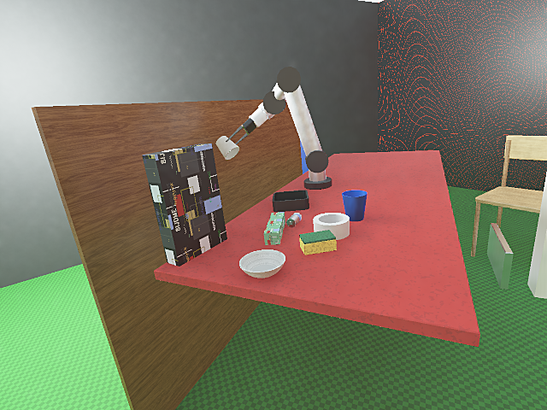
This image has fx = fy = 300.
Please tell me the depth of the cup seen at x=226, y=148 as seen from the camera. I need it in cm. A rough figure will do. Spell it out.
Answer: One hundred forty-two centimetres.
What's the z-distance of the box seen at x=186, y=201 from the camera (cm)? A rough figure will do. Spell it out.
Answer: Eighty-two centimetres.
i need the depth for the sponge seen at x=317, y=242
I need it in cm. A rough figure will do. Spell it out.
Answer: Eighty centimetres.
